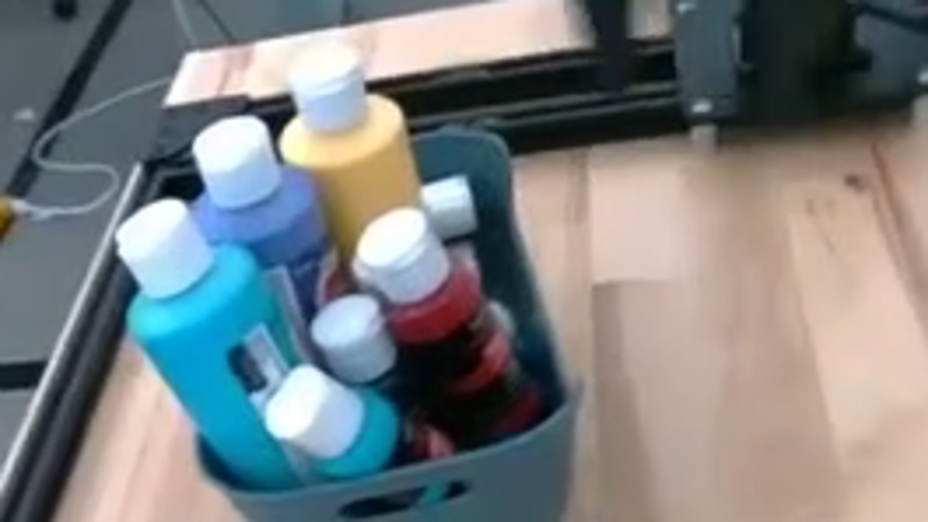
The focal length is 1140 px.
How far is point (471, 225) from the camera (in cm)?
52.4
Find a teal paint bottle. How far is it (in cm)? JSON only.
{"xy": [208, 324], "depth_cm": 37.9}
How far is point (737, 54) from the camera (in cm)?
61.1
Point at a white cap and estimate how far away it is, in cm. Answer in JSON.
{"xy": [159, 243], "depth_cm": 37.7}
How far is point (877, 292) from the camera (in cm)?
49.8
